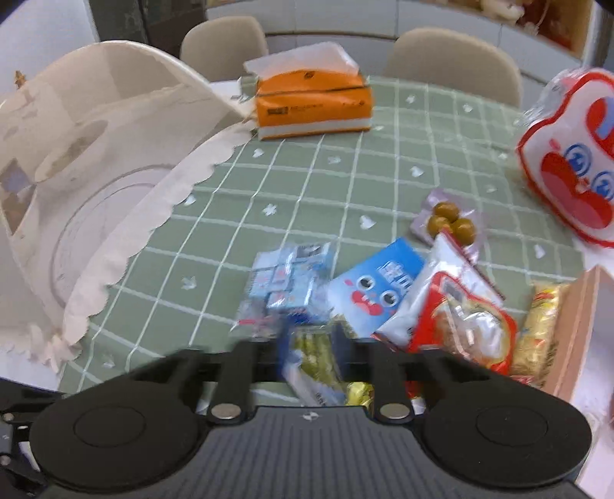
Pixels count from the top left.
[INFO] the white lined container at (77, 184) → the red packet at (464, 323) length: 0.554 m
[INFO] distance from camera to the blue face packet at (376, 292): 0.214 m
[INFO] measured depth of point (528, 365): 0.163 m
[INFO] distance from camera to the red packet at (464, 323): 0.172 m
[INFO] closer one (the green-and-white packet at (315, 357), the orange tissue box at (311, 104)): the green-and-white packet
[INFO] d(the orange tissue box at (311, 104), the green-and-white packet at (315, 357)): 0.303 m
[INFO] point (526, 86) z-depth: 0.786 m
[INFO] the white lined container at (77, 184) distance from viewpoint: 0.350 m
